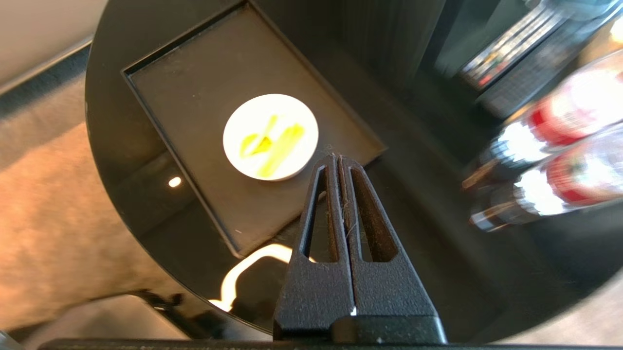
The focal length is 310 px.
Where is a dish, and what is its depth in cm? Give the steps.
Location: (270, 136)
Endpoints: (223, 137), (318, 137)
Span in pixels = 318 - 223 = 95 px
Actual span ≈ 13.0 cm
Depth = focal length · actual span / span in pixels = 310 · 13.0 / 95 = 42.4 cm
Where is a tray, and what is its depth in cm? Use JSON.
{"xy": [194, 82], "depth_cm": 49.9}
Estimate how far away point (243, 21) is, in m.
0.534
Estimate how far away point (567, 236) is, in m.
0.397
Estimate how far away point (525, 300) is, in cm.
37.7
